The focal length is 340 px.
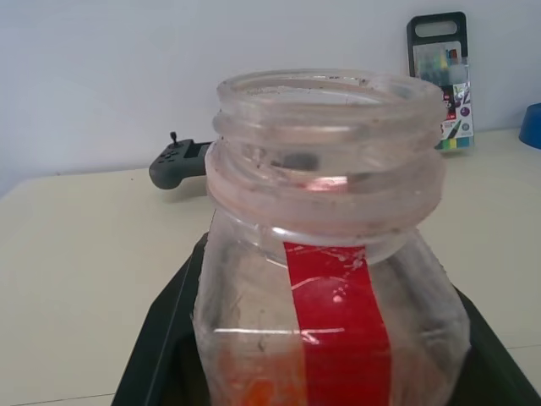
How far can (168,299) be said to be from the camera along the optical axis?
68mm

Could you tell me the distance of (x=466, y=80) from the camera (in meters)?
0.473

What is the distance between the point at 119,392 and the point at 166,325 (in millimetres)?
13

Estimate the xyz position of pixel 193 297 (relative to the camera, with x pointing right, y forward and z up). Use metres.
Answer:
(-0.016, 0.068, -0.019)

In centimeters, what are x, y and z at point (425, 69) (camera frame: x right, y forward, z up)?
(21.9, 47.3, 19.1)

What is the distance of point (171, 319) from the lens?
0.210 feet

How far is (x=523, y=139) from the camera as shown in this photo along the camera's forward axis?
1.692 feet

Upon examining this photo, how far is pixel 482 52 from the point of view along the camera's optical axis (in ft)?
1.686

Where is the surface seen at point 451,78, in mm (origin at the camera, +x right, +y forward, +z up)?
(257, 473, 179)

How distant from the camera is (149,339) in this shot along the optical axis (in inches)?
2.39

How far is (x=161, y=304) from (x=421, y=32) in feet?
1.775

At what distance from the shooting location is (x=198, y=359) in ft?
0.203

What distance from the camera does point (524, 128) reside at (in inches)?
20.17

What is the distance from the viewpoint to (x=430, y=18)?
475mm
